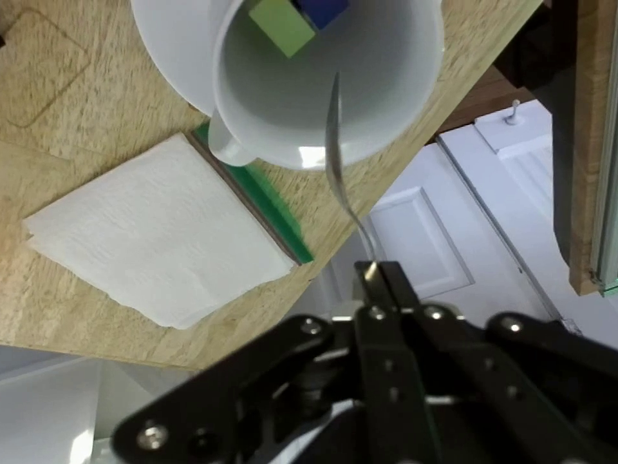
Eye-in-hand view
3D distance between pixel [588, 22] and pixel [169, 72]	33.3 cm.
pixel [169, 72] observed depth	27.1 cm.
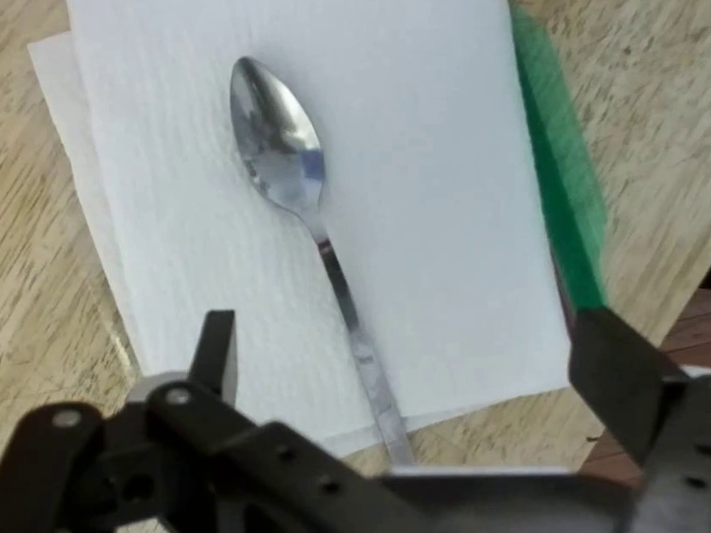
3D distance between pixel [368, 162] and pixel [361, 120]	1.5 cm.
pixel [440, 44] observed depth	21.6 cm.
